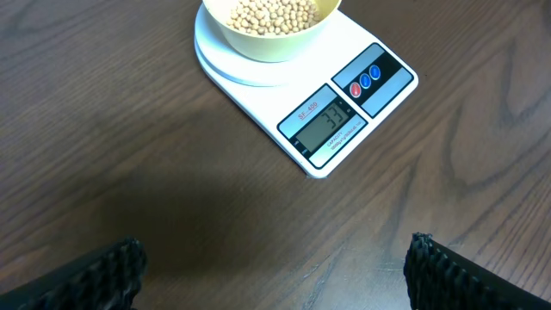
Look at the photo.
> What's the distance to the point at <194, 278> from the camera position? Use centimetres. No need to be exact. Number only.
22
> Between the point at <184, 106> and the point at <298, 85>, how far is it? Use centimetres. No need to be exact. Number only.
12
> In this picture, how far from the camera is the point at <184, 106>? Use centimetres. No need to be exact. Number only.
28
> Say the depth of the point at <156, 22>. Use centimetres. No need to be exact. Number only.
32
> Where along the depth axis is the point at <5, 237>, counting from the camera? Use centimetres. No need to be exact. Number only.
23
> How far away from the viewer does the point at <372, 223> sit? Use centimetres. No need to be exact. Number only.
24
> I'd like the distance from the camera to the point at <298, 85>. Use centimetres. No need to be exact. Number only.
26
